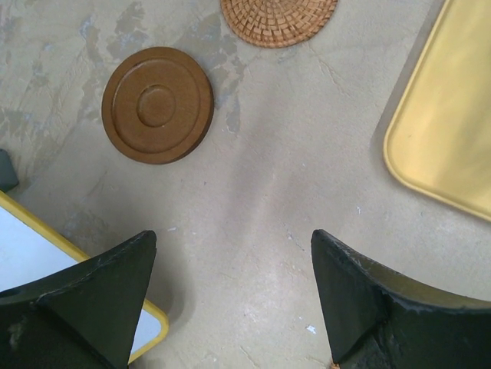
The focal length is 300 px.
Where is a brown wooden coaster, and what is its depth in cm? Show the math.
Location: (157, 99)
Opposite edges: (136, 160), (179, 51)
Apparent size = √((179 − 136)² + (160 − 51)²) = 117 px
Physical size ≈ 10.8 cm
Distance from the camera = focal length × physical size / apparent size = 300 × 10.8 / 117 = 27.7 cm
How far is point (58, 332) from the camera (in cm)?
7.1
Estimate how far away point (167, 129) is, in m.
0.274
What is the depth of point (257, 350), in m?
0.259
